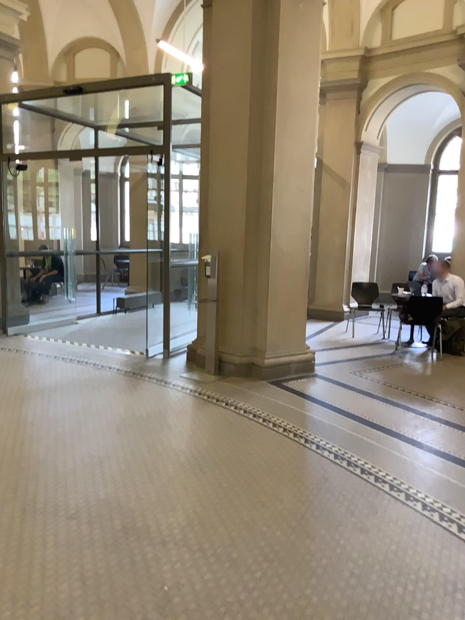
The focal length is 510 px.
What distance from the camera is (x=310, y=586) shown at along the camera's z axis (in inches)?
89.0

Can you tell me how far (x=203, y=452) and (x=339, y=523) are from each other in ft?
3.77

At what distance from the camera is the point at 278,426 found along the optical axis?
416cm

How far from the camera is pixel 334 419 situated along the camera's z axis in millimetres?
4375

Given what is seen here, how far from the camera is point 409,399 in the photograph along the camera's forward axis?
490cm

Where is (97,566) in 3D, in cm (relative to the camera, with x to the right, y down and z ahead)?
(-62, 118, 236)

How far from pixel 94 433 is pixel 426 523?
2.36 meters

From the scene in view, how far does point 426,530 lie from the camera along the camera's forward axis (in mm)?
2717

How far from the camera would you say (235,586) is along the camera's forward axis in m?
2.25

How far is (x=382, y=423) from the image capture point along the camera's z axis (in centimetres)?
428

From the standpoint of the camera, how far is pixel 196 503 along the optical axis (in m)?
2.91

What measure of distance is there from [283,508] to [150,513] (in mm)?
738

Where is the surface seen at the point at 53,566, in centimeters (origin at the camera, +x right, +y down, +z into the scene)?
(-82, 118, 234)

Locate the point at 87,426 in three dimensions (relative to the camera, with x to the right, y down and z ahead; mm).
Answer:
(-1138, 918, 4004)

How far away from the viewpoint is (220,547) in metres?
2.51
